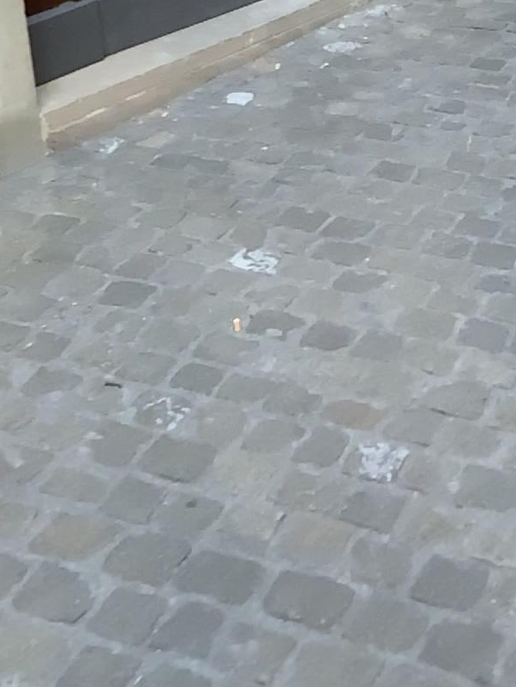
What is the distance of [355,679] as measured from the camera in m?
1.80

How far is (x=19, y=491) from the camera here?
2145 millimetres

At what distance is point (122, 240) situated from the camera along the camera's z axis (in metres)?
2.85

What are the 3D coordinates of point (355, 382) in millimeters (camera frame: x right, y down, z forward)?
(168, 65, 2376)

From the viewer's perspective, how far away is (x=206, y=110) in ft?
11.4

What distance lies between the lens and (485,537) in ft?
6.63

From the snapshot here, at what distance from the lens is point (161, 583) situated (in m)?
1.96

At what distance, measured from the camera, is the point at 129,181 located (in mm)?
3099

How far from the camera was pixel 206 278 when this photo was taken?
8.87 ft

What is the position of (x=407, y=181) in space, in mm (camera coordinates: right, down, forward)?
(336, -361, 3067)

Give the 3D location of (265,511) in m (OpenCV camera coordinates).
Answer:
(0.01, 0.24, 2.09)

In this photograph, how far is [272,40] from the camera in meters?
3.88
